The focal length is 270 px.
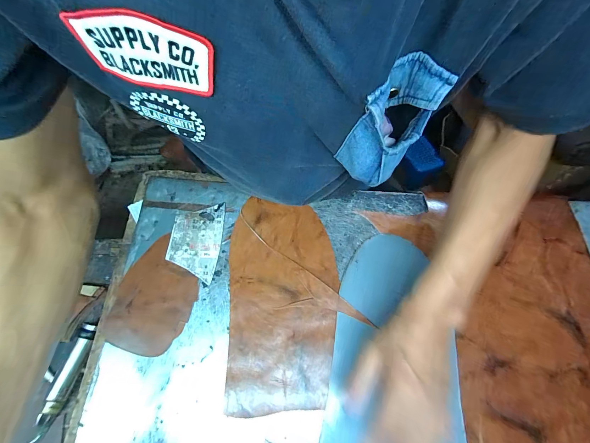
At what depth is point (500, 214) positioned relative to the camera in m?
0.27

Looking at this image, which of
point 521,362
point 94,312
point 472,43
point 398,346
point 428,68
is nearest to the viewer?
point 472,43

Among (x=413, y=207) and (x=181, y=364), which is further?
(x=413, y=207)

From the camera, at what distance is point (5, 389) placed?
0.20 metres

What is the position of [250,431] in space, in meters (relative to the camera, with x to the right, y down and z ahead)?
(-0.053, 0.246, 0.319)

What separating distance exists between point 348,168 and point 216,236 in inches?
9.06

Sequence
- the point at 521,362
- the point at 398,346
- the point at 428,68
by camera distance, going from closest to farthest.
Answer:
1. the point at 428,68
2. the point at 398,346
3. the point at 521,362

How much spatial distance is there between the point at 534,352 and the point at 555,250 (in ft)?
0.50

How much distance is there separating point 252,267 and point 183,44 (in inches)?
11.34

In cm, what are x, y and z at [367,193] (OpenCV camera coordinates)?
(11.8, -4.5, 44.1)

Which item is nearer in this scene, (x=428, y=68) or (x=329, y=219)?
(x=428, y=68)

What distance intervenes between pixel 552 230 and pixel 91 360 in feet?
2.16

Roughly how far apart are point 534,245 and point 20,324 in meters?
0.59

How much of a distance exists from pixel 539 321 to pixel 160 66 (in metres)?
0.51

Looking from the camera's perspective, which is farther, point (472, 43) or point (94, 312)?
point (94, 312)

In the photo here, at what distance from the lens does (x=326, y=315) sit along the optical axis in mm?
369

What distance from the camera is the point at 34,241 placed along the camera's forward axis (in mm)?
230

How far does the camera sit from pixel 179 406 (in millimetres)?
332

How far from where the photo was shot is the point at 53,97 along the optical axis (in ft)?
0.67

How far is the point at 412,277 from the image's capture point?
14.95 inches

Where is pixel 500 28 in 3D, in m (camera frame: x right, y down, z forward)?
(0.121, -0.114, 0.161)

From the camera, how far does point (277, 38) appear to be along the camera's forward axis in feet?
0.53

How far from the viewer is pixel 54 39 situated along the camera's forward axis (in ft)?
0.54
